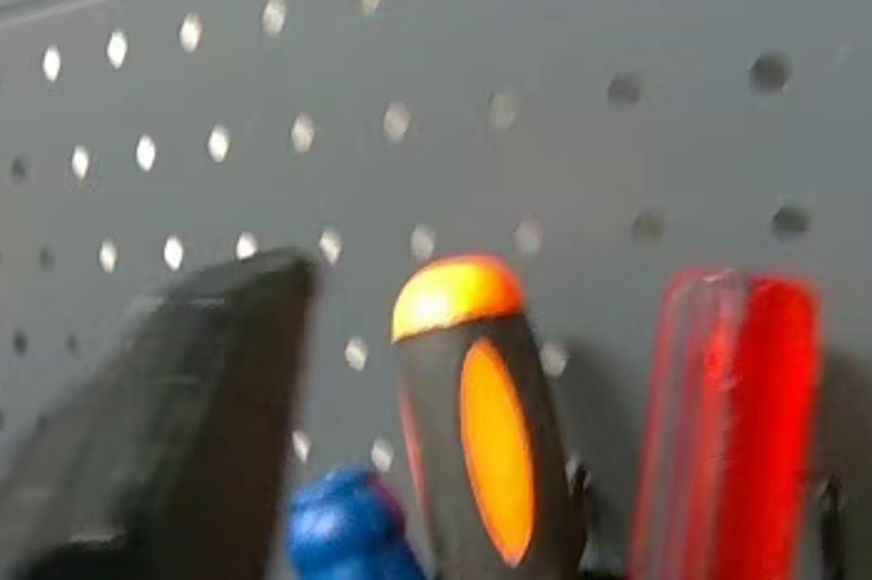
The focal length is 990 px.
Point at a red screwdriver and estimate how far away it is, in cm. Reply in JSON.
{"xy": [721, 466], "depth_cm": 13.0}
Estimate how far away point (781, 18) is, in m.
0.149
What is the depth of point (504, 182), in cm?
18.3
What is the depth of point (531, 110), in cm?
17.5
